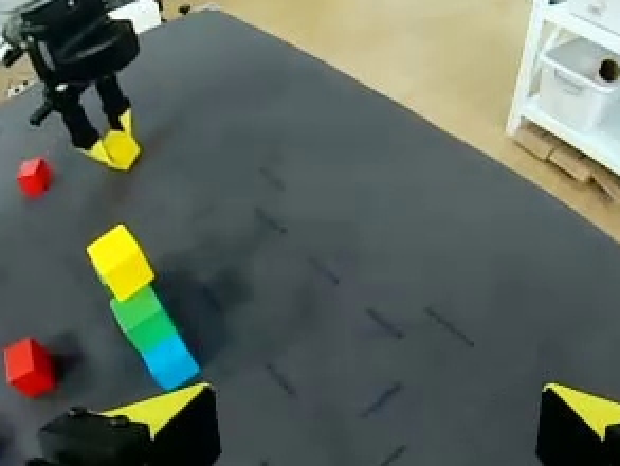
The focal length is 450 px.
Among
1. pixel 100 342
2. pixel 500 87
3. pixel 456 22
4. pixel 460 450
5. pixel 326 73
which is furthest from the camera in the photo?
pixel 456 22

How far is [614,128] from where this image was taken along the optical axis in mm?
1287

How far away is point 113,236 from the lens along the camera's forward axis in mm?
279

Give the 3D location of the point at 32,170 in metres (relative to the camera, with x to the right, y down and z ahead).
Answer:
(-0.327, -0.070, 0.446)

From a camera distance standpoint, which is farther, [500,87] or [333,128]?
[500,87]

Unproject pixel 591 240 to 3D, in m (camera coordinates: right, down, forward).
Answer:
(0.248, 0.007, 0.343)

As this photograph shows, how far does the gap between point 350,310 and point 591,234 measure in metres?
0.230

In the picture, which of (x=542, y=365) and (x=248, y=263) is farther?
(x=248, y=263)

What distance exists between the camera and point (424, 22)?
2.338m

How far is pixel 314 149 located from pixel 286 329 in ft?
0.685

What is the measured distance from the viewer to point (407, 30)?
226.0 centimetres

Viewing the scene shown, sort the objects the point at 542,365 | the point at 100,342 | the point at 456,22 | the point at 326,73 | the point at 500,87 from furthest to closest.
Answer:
the point at 456,22 → the point at 500,87 → the point at 326,73 → the point at 100,342 → the point at 542,365

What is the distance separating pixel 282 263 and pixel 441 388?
0.159 meters

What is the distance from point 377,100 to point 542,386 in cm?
37.1

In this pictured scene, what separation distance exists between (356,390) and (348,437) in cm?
3.3

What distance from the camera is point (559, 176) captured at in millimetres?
1413

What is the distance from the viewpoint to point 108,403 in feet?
0.956

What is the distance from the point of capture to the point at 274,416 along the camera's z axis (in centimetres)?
27.8

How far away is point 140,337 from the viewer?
27.0cm

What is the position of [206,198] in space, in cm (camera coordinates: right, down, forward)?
(-10.1, -3.3, 42.4)

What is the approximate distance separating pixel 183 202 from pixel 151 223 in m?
0.037

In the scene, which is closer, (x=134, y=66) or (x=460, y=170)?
(x=460, y=170)

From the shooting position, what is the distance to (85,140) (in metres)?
0.417
